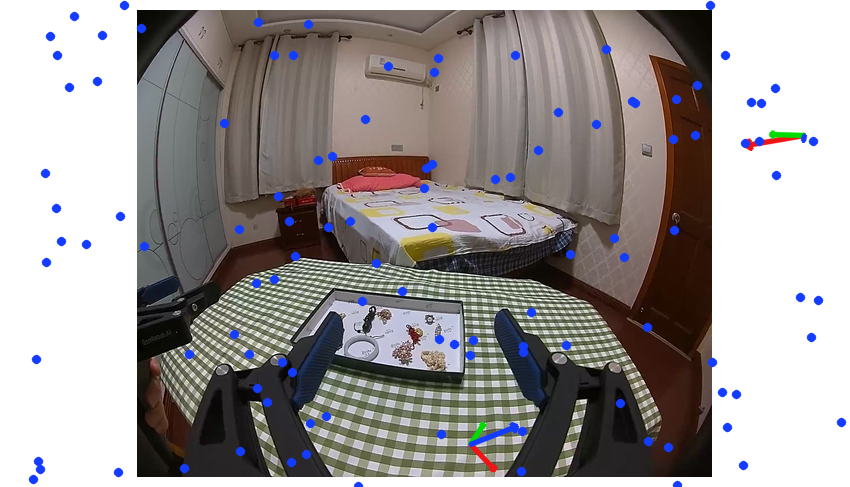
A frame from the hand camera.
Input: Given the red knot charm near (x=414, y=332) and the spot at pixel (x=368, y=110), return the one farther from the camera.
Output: The spot at pixel (x=368, y=110).
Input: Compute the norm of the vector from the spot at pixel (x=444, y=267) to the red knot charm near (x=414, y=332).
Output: Roughly 17.8 inches.
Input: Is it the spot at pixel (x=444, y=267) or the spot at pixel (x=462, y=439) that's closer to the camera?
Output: The spot at pixel (x=462, y=439).
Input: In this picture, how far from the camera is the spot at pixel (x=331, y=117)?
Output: Roughly 80.4 inches.
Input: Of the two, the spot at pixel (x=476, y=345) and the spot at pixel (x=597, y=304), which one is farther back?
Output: The spot at pixel (x=597, y=304).
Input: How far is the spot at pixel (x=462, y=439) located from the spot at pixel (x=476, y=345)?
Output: Roughly 8.2 inches.
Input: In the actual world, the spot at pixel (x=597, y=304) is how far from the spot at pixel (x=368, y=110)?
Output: Roughly 126.4 inches.
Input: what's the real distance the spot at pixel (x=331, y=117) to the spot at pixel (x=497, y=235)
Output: Roughly 89.8 inches.
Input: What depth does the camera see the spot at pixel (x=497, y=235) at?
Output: Roughly 39.8 inches.
